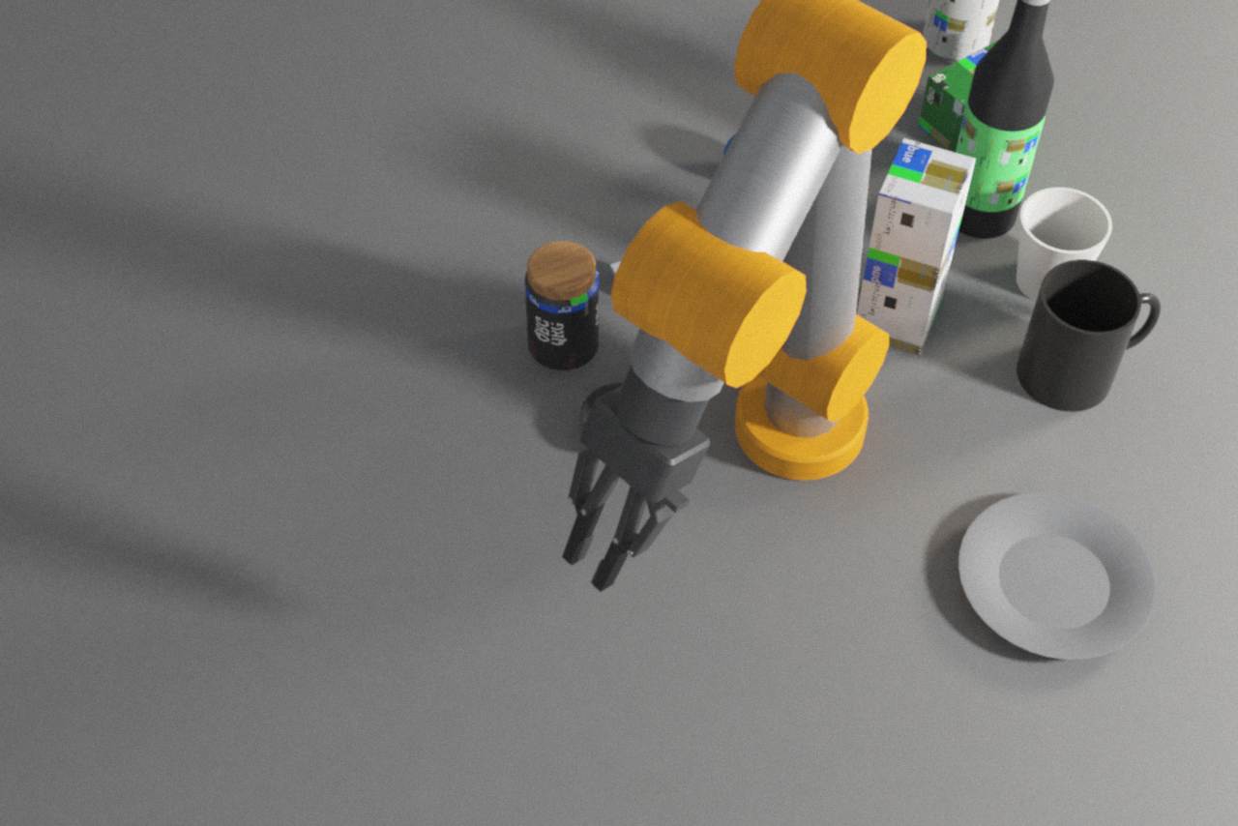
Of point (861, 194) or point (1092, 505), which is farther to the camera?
point (1092, 505)

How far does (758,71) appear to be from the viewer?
121.6 cm

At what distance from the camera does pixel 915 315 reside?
1644mm

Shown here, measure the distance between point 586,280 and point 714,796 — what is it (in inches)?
18.88

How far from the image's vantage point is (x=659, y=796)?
140.3 centimetres

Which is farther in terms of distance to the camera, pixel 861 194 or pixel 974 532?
pixel 974 532

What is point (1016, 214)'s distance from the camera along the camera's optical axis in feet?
5.83

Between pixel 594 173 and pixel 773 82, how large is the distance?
63.9 cm

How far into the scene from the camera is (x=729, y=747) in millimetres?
1430

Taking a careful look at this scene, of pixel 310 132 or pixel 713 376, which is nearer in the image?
pixel 713 376

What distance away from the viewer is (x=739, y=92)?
1.91m

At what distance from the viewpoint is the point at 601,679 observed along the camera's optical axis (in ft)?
4.81

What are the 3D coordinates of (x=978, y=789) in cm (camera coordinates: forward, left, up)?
(141.0, -29.3, -30.7)

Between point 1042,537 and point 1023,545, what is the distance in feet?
0.07

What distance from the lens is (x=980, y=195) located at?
1733mm

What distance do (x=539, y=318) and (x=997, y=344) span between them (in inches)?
17.83

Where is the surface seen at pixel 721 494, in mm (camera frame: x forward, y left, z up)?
(1583, -93, -75)
